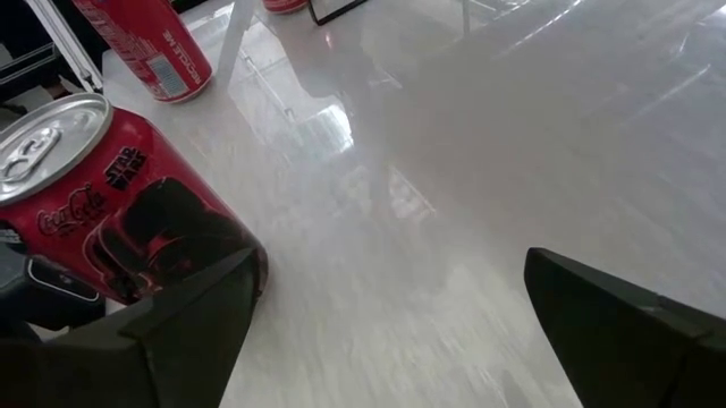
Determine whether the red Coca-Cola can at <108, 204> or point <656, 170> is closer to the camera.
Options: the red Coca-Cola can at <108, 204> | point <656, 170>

the red Coca-Cola can at <108, 204>

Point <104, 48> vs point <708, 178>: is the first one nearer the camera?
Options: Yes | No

No

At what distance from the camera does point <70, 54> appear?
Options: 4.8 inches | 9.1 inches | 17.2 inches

17.2 inches

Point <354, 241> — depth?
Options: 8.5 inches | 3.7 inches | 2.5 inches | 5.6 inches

8.5 inches

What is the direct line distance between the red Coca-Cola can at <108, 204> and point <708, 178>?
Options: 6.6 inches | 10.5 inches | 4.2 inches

10.5 inches

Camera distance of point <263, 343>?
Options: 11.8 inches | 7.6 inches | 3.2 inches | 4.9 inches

7.6 inches

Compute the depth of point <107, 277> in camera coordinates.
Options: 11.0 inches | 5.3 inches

5.3 inches

